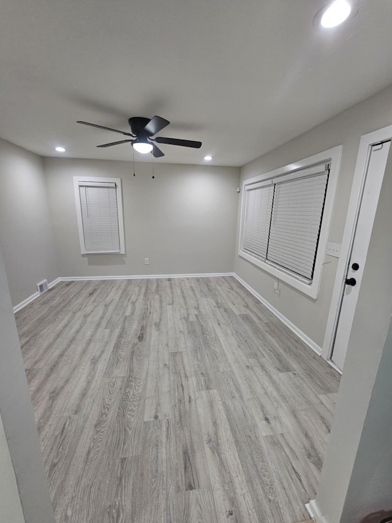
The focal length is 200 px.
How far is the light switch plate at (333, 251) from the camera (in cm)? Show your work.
Edge pixels: (334, 242), (332, 256)
Real span ≈ 14.2 cm
Apparent span = √((334 - 332)² + (256 - 242)²) = 14 px
Distance = focal length · real span / apparent span = 200 · 14.2 / 14 = 202.9 cm
